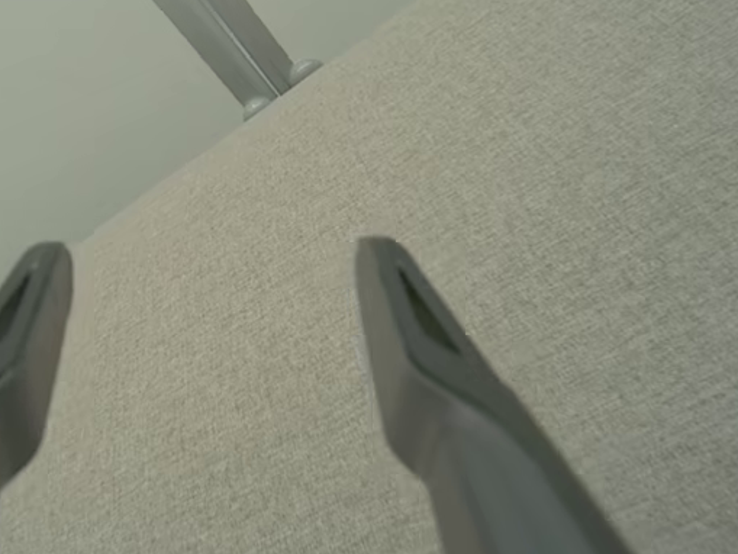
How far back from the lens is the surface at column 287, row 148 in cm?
39.1 centimetres.
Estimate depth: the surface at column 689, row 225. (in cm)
23.8 centimetres.
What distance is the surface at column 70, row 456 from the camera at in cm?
30.8 centimetres.
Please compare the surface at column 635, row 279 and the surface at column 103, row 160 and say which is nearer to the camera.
The surface at column 635, row 279.
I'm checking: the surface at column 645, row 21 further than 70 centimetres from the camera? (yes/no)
No.
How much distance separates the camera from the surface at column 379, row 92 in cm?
37.9 centimetres.
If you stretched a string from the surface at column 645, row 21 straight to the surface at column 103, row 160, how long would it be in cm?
60.7 centimetres.
